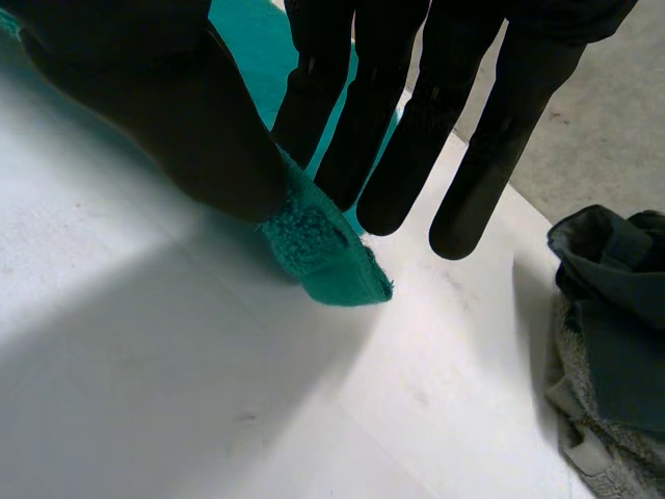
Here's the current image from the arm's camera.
Looking through the camera, the point at (278, 316) is about one hundred eighty-four millimetres away.
From the viewpoint of this photo, the point at (81, 317) is one hundred thirty-six millimetres away.
The range offset of the point at (589, 114) beyond the point at (233, 256) is three hundred fifty-two millimetres.
The point at (535, 425) has a depth from the camera of two hundred forty-three millimetres.
The point at (153, 266) has a depth from the camera of one hundred sixty-four millimetres.
In the real scene, the point at (278, 316) and the point at (603, 72) are separated by five hundred sixty-five millimetres, point to point.
